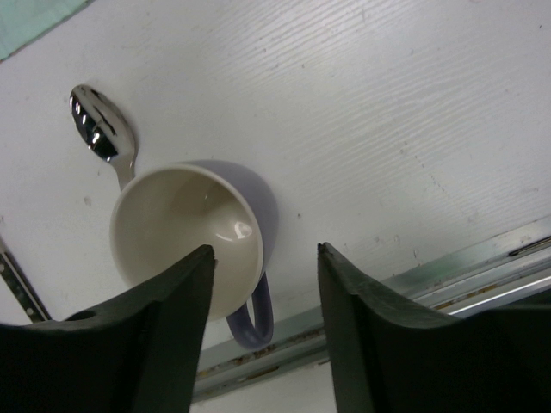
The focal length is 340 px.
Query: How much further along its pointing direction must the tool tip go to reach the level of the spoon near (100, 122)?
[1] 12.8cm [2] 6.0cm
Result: [1] 12.8cm
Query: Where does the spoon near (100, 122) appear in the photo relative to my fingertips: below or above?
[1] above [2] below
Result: [1] above
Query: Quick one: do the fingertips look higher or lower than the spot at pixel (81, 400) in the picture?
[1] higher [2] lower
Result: [1] higher
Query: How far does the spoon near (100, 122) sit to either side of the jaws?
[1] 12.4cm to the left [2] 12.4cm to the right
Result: [1] 12.4cm to the left
